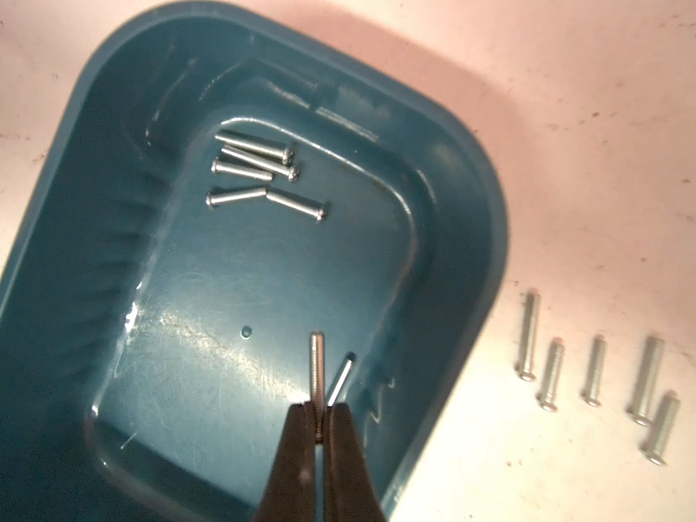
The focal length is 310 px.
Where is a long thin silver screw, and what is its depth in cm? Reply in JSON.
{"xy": [653, 446], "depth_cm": 16.7}
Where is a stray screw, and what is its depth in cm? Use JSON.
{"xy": [531, 307], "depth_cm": 16.6}
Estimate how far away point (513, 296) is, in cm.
16.8
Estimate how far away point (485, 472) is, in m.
0.17
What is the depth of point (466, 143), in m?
0.10
